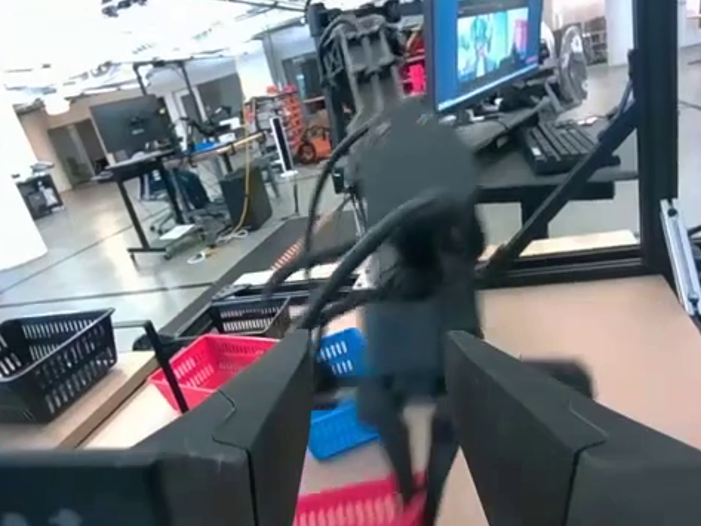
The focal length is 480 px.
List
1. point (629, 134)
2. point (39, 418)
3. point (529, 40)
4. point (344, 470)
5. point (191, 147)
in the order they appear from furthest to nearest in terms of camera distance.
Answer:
point (191, 147) → point (529, 40) → point (629, 134) → point (344, 470) → point (39, 418)

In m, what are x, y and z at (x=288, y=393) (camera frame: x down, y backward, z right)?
(0.021, -0.076, -0.010)

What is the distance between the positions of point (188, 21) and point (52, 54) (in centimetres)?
132.8

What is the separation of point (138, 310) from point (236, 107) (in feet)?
8.489

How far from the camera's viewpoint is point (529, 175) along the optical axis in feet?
3.507

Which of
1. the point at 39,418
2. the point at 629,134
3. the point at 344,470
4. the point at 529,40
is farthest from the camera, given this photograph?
the point at 529,40

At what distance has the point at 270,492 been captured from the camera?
0.217 feet

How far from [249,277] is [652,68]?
0.761 m

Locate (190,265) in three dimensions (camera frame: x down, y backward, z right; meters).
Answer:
(0.023, -3.731, -1.259)

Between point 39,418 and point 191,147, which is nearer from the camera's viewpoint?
point 39,418

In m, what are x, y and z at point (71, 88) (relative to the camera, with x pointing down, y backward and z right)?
(-1.716, -4.601, -2.734)

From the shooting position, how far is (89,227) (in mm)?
5016

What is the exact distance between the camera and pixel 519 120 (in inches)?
50.90

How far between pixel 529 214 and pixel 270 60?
14.043 feet

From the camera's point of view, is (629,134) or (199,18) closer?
(629,134)

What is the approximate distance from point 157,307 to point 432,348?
313.8 centimetres

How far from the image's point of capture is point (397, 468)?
0.281 m

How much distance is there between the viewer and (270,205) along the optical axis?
14.681 ft

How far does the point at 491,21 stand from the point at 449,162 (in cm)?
93.7

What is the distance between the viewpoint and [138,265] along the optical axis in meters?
4.041

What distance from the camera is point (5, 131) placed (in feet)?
14.855

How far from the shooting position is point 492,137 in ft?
3.947

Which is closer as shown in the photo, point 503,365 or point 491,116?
point 503,365
